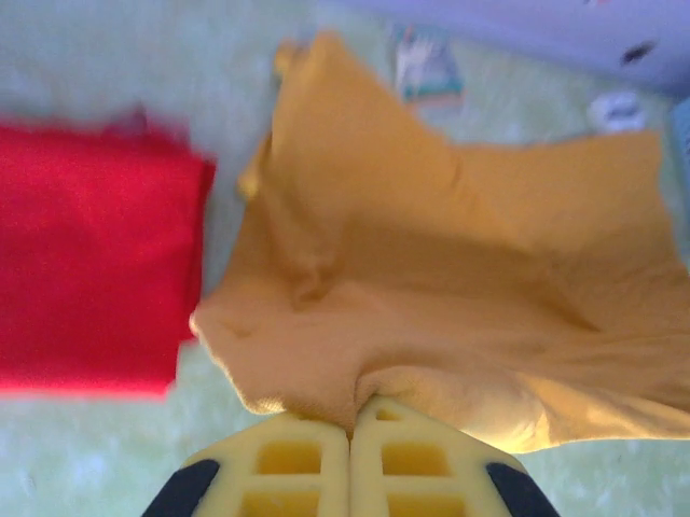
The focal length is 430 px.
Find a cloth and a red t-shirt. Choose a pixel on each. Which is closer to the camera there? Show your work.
Cloth: pixel (431, 291), depth ~ 41.4 cm
Red t-shirt: pixel (92, 259), depth ~ 33.1 cm
Depths: 33.1 < 41.4
Answer: red t-shirt
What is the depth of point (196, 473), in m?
0.06
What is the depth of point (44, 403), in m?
0.34
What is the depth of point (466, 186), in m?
0.46
